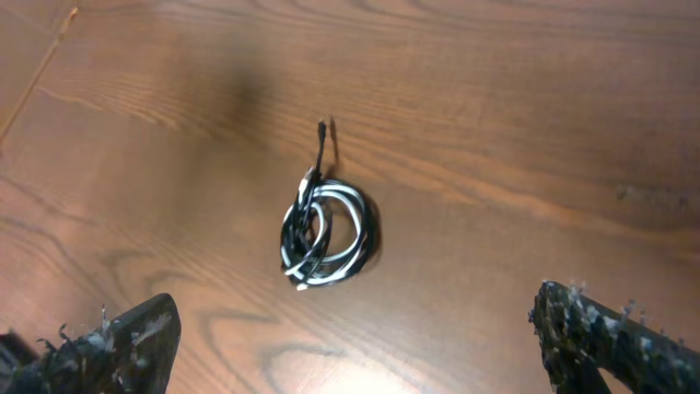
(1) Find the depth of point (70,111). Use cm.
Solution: Roughly 67.4 centimetres from the viewpoint.
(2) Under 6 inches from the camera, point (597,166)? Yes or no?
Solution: no
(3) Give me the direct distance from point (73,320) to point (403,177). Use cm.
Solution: Roughly 50.9 centimetres in a straight line.
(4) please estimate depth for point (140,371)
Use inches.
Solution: Around 3.3 inches.
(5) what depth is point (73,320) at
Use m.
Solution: I'd estimate 0.505 metres.
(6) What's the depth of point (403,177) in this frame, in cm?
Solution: Close to 37.8 centimetres.
